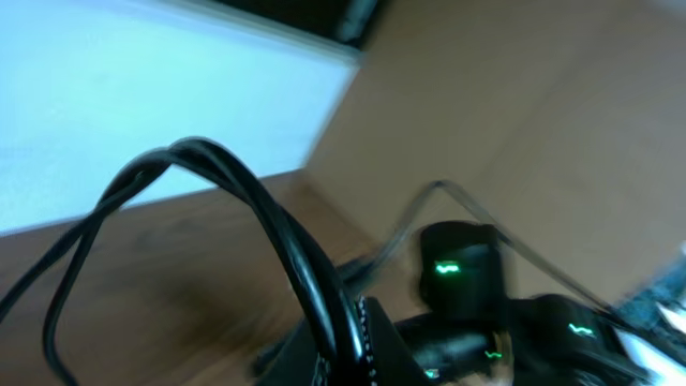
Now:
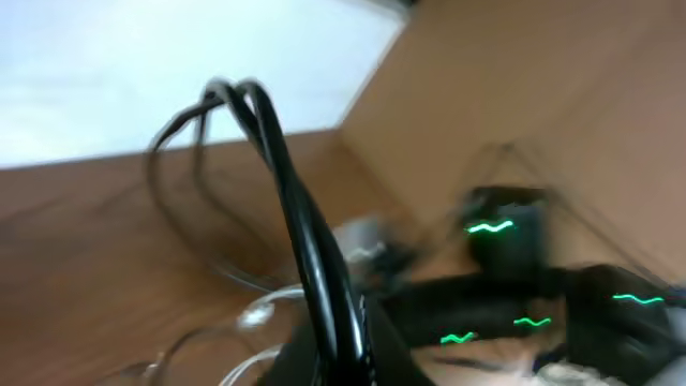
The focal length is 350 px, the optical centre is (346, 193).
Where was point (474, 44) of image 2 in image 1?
[422, 84]
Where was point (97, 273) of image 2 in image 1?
[51, 345]
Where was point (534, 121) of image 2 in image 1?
[484, 151]
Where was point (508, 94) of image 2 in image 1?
[458, 128]
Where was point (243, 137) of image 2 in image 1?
[212, 187]
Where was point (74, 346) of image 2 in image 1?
out of view
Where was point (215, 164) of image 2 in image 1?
[179, 216]
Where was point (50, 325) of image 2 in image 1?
out of view
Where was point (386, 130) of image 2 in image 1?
[349, 167]
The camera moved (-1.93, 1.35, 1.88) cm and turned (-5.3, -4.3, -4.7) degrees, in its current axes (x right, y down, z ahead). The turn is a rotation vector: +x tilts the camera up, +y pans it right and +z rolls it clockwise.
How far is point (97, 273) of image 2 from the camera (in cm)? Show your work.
Same point in image 1: (51, 345)
Lens distortion: small
Without the rotation = (51, 345) rotated by (5.3, 4.3, 4.7) degrees = (92, 279)
Disparity in y = 279 − 273 = 6 px, too small to triangulate
Depth ≈ 44.6 cm
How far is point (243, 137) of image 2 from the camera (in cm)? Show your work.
Same point in image 1: (212, 187)
Lens distortion: small
Without the rotation = (212, 187) rotated by (5.3, 4.3, 4.7) degrees = (243, 145)
Disparity in y = 145 − 137 = 8 px, too small to triangulate
Depth ≈ 79.7 cm
